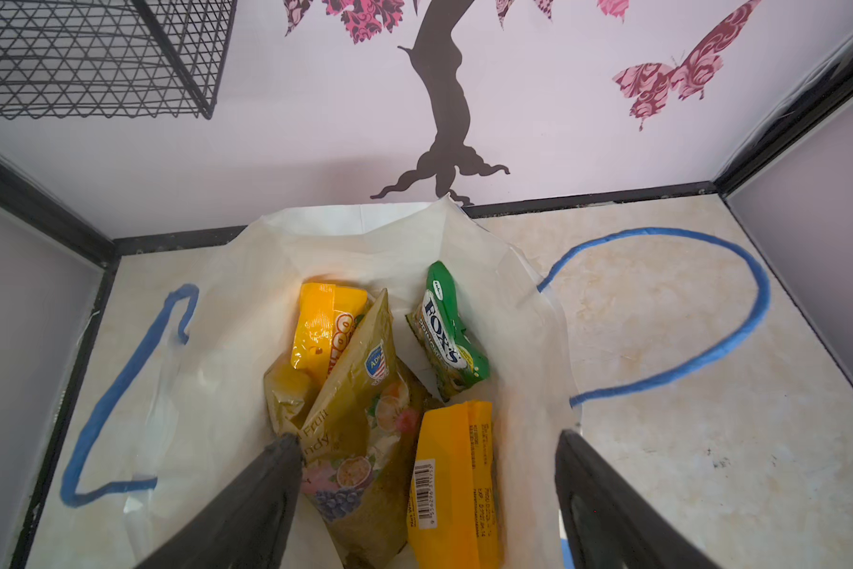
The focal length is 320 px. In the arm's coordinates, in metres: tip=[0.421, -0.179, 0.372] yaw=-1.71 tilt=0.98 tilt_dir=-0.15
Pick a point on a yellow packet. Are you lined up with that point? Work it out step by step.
Yellow packet: at (452, 522)
Going straight down, the gripper lands at: (416, 461)
Offset right in the picture ≈ 0.029 m
Offset up in the picture ≈ -0.040 m
Picture right, in the arm's axes = (cos(yaw), sin(yaw)) = (cos(-1.71), sin(-1.71)) = (-0.139, -0.990)
Picture up, in the arm's axes = (-sin(yaw), cos(yaw)) = (0.990, -0.139)
Move = offset right × picture right + offset up × picture up = 0.029 × (-0.139, -0.990) + (-0.040) × (0.990, -0.139) = (-0.044, -0.023) m
Target = tip + move = (0.421, -0.179) + (-0.044, -0.023) = (0.377, -0.202) m
Distance to move = √((-0.044)² + (-0.023)²) = 0.050 m
Lined up (within 0.02 m)? 0.050 ≥ 0.02, so no
